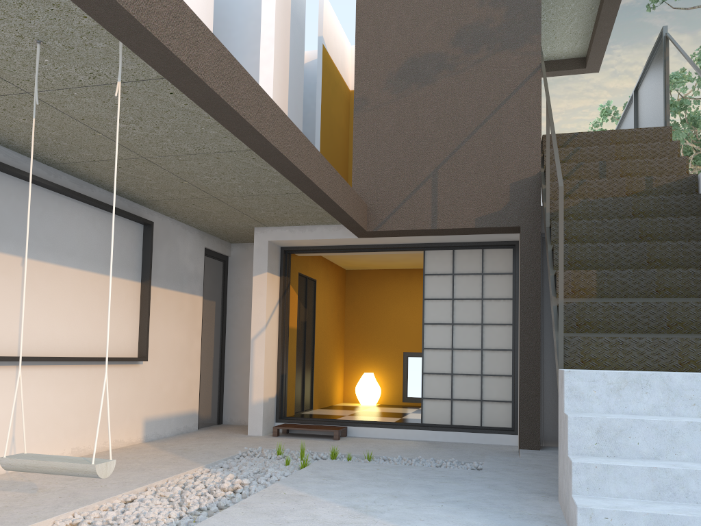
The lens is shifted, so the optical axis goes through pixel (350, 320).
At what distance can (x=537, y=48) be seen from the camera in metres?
5.49

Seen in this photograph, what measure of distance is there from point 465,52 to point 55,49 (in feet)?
13.1

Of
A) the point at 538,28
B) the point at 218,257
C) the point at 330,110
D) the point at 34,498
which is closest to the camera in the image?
the point at 34,498

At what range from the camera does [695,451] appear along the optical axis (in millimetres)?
2737

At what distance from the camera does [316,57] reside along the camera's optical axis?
981cm

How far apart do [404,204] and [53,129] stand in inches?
121

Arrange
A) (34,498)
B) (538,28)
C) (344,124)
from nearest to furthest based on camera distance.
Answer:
(34,498) < (538,28) < (344,124)

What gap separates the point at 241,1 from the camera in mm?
7563

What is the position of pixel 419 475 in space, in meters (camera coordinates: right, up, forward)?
(0.46, -1.03, 4.00)

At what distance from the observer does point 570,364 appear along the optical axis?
340 cm

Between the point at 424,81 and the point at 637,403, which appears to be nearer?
the point at 637,403

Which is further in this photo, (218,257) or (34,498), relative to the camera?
(218,257)

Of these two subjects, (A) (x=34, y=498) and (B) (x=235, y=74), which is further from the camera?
(A) (x=34, y=498)

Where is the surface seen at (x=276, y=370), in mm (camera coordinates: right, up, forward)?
(-808, -549, 6635)

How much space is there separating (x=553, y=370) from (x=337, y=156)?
4839 mm

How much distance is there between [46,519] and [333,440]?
131 inches

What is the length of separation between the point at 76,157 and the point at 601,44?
700cm

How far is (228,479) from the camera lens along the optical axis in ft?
13.3

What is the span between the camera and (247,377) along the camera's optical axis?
7209 millimetres

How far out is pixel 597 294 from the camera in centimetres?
387

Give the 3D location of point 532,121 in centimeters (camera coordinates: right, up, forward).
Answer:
(165, 179, 546)

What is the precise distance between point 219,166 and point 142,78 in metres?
1.38

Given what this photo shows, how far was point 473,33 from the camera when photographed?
565 centimetres
